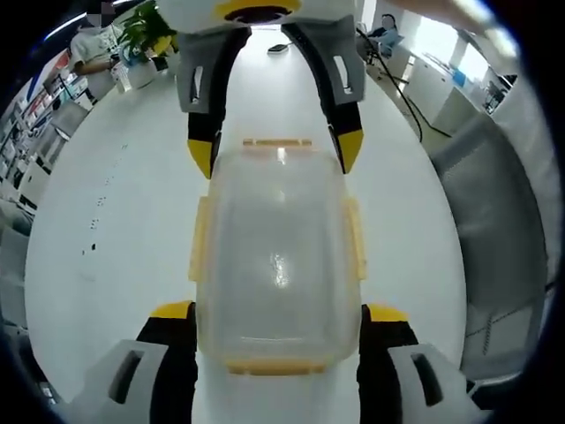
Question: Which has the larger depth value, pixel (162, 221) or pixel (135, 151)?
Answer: Pixel (135, 151)

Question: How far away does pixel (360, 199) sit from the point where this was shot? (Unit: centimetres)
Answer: 21.9cm

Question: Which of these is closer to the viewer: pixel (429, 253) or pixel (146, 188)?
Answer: Pixel (429, 253)

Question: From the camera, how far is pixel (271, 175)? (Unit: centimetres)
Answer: 18.1cm

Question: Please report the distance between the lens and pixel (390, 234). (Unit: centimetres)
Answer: 20.0cm

